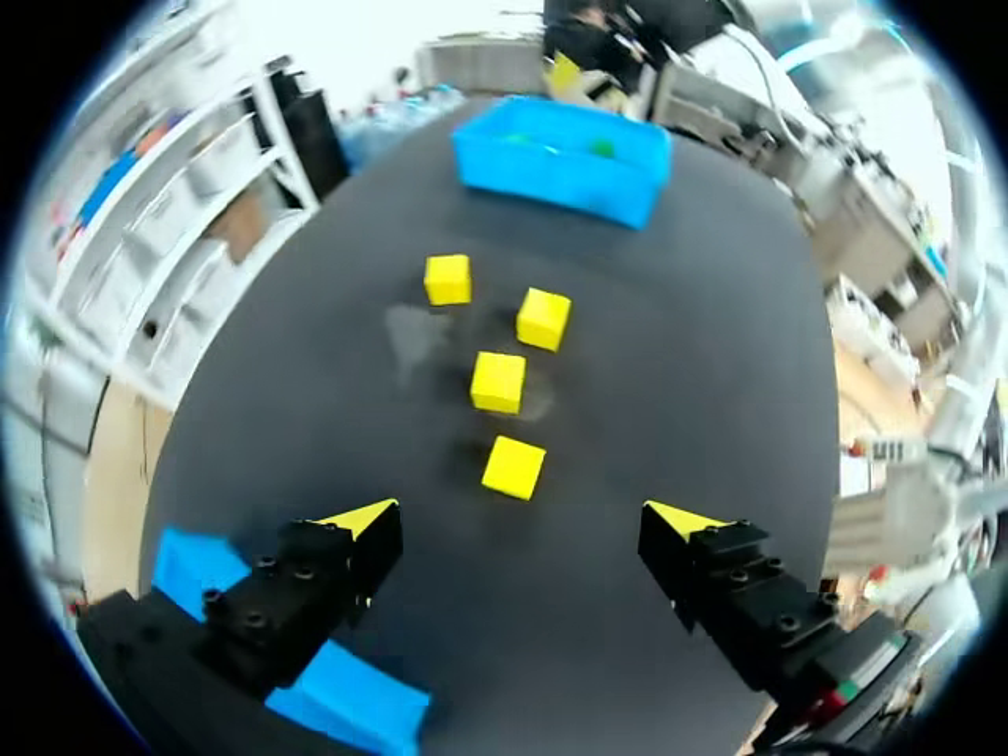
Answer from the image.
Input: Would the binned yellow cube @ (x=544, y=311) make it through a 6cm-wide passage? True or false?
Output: True
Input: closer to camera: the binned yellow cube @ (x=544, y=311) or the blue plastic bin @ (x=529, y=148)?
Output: The binned yellow cube
